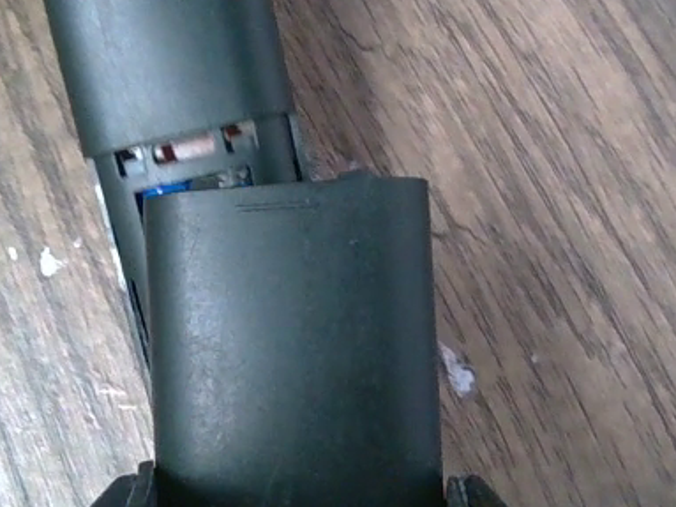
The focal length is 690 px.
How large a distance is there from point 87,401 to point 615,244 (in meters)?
0.115

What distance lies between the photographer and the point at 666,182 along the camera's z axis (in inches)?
5.70

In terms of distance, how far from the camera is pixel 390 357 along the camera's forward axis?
0.087 meters

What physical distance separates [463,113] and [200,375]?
89mm

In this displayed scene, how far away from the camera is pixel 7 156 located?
15.4cm

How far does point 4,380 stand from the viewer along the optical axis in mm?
145

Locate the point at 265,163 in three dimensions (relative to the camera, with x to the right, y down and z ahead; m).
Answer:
(-0.013, -0.016, 0.120)

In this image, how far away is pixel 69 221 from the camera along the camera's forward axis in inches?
5.92

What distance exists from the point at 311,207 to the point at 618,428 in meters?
0.087

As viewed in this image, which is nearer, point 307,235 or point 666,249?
point 307,235

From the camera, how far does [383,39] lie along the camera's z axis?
0.154 m

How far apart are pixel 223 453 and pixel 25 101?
0.357ft

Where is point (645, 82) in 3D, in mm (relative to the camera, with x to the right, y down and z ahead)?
(66, -37, 149)

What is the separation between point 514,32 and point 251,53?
0.215 ft

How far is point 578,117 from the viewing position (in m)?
0.148

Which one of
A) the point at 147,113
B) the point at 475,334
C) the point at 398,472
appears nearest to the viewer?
the point at 398,472

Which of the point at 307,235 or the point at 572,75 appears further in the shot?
the point at 572,75

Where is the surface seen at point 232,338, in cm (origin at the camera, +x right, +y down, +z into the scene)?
(-1.3, 1.1, 8.7)

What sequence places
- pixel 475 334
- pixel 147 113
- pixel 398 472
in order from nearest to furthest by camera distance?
pixel 398 472
pixel 147 113
pixel 475 334

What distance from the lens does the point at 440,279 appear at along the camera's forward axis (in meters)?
0.143

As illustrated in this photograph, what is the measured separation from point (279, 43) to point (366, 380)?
0.067 meters

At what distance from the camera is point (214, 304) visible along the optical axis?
0.287 ft

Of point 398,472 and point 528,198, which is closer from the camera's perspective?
point 398,472
